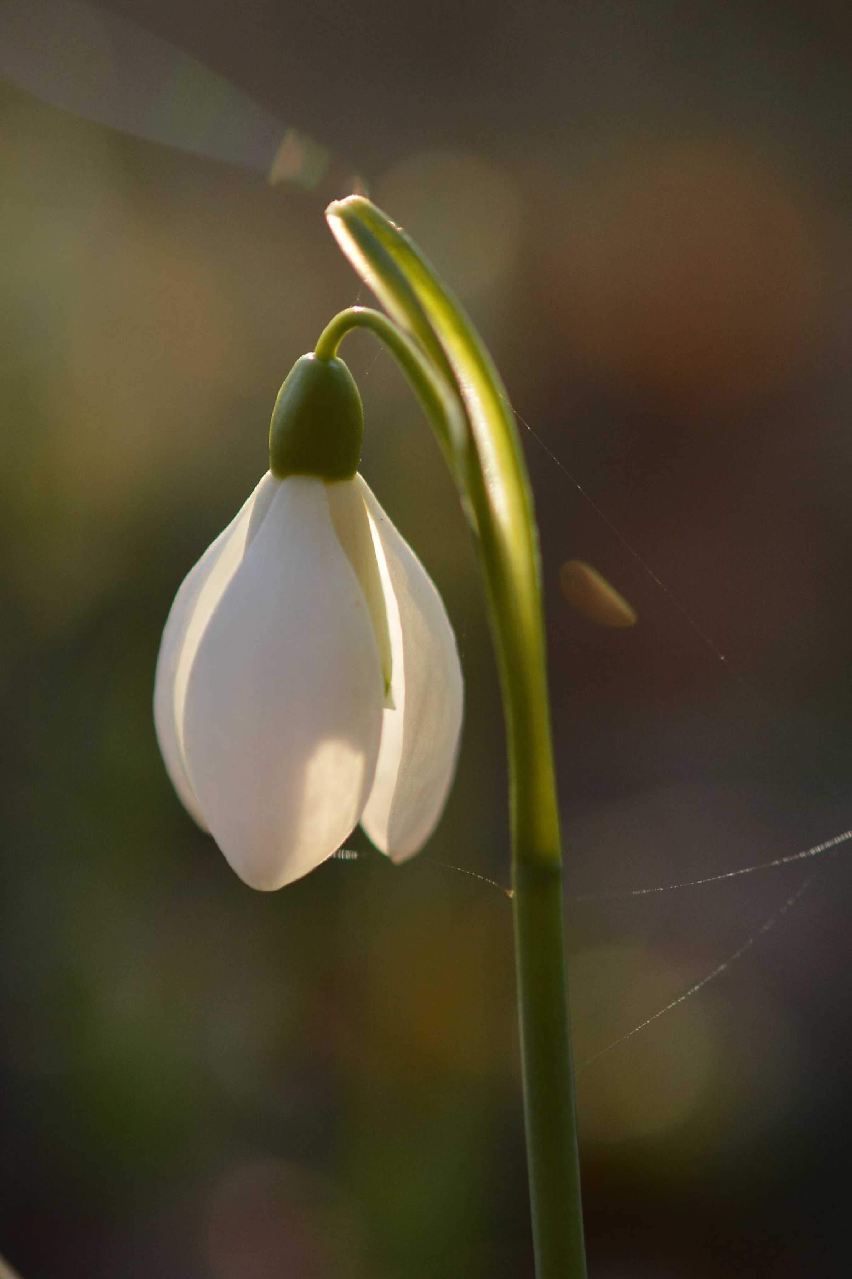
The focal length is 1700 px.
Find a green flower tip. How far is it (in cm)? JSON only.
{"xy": [316, 422], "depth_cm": 9.8}
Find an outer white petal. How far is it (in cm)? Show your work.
Location: (284, 699)
Edges: (269, 886), (303, 476)
Size in pixels = √((303 − 269)² + (886 − 476)²) = 411 px
Actual size ≈ 2.3 cm
Distance = focal length × actual size / size in pixels = 1700 × 2.3 / 411 = 9.5 cm
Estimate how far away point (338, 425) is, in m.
0.098
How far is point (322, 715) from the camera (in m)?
0.092
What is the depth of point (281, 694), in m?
0.092
